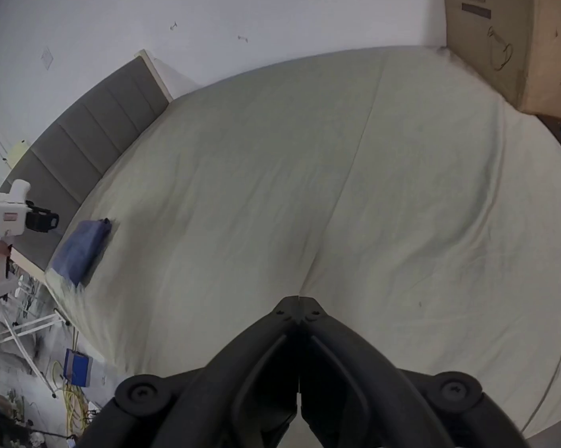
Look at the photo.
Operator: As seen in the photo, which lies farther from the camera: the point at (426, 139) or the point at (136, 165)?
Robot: the point at (136, 165)
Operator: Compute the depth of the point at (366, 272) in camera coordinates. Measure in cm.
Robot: 24.5 cm
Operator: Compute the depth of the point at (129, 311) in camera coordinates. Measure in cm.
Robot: 32.1 cm
